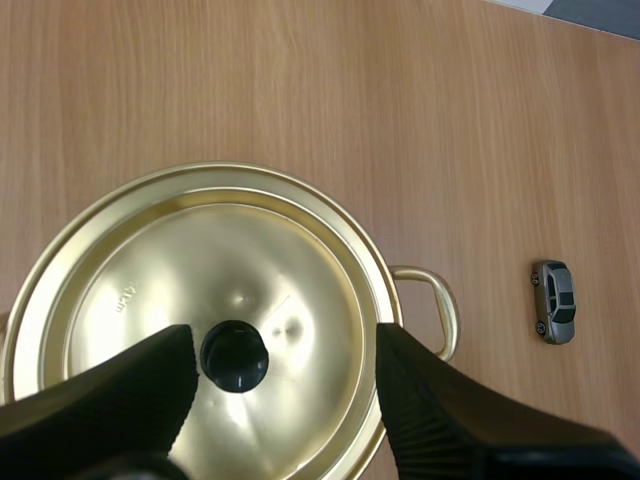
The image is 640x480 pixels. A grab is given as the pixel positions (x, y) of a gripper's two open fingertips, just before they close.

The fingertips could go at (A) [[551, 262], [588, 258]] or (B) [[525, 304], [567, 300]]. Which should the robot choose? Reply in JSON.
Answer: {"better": "B", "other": "finger_hits_object"}

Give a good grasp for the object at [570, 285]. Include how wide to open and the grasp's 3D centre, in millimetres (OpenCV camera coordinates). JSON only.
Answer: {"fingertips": [[530, 249], [562, 354]], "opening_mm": 89, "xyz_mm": [180, 51, 316]}

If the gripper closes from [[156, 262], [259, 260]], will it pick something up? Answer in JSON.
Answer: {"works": false, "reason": "misses"}

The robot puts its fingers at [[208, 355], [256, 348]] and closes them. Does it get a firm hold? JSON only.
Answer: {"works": false, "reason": "too_narrow"}

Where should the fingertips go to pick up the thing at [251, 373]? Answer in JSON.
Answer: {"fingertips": [[177, 380], [282, 326]]}

